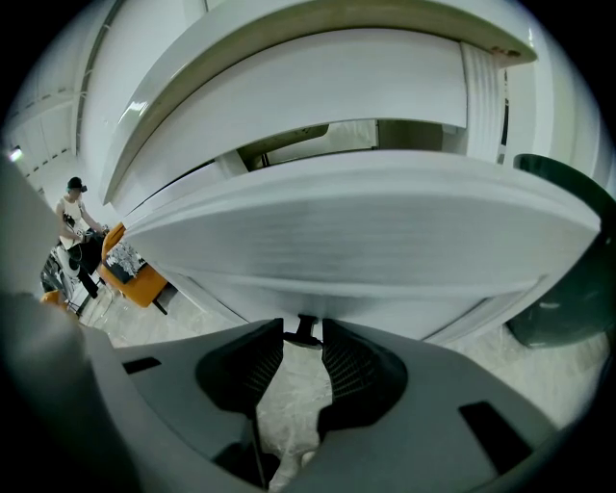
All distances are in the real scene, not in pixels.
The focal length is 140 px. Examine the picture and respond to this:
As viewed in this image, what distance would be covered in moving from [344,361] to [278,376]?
59.2 centimetres

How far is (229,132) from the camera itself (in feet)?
0.41

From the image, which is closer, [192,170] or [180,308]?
[192,170]

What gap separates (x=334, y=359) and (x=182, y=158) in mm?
298

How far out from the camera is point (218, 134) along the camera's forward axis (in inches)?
5.02

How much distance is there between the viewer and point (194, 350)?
0.154 feet

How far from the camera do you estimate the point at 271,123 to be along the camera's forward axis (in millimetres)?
115

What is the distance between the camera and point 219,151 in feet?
0.47

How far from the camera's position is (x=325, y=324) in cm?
9.4

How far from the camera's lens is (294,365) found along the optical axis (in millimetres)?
488

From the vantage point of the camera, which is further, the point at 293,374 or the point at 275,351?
the point at 293,374

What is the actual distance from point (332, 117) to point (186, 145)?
0.632 feet

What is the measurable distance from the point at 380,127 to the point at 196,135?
1.599ft

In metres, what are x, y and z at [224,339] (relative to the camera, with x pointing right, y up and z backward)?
(-0.042, -0.046, -0.062)

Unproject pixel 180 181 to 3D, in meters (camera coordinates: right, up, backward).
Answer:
(-0.204, 0.112, -0.180)

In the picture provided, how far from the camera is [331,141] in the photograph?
0.47 metres

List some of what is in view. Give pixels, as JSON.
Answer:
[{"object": "dark bin", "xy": [568, 290]}]

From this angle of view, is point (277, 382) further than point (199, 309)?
No
